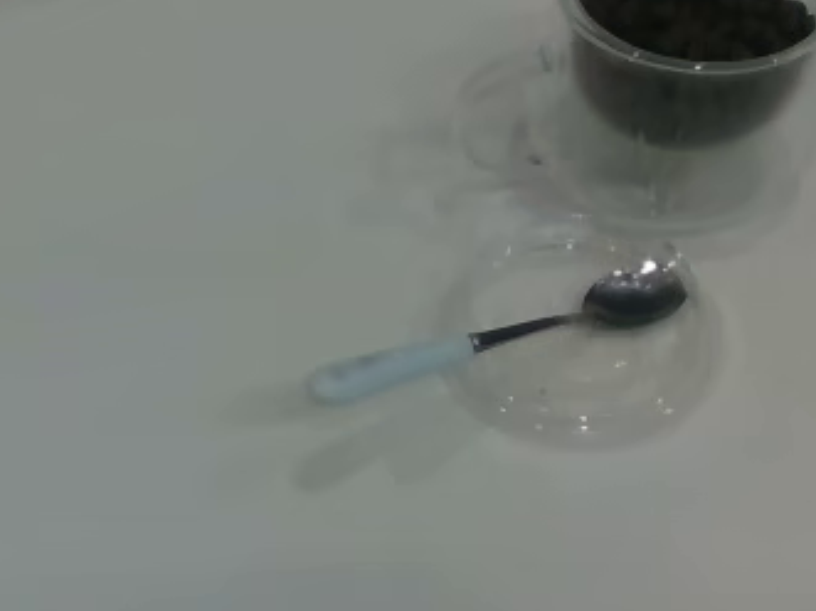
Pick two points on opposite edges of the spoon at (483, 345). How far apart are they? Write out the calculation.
Real size ≈ 13.2 cm
Edges: (317, 401), (682, 280)
Apparent size = √((682 − 317)² + (401 − 280)²) = 385 px
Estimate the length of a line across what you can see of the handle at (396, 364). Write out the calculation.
Real size ≈ 5.7 cm
Edges: (312, 393), (471, 340)
Apparent size = √((471 − 312)² + (393 − 340)²) = 168 px
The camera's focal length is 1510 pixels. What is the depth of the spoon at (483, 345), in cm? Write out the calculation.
Depth = focal length × real size / apparent size = 1510 × 13.2 / 385 = 51.8 cm
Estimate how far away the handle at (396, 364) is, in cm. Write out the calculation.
Depth = focal length × real size / apparent size = 1510 × 5.7 / 168 = 51.2 cm
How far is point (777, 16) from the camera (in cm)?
48.1
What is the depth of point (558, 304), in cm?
50.5
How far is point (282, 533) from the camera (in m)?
0.455
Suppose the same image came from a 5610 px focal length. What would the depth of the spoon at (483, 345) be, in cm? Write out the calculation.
Depth = focal length × real size / apparent size = 5610 × 13.2 / 385 = 192.3 cm
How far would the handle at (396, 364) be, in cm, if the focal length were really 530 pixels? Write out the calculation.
Depth = focal length × real size / apparent size = 530 × 5.7 / 168 = 18.0 cm
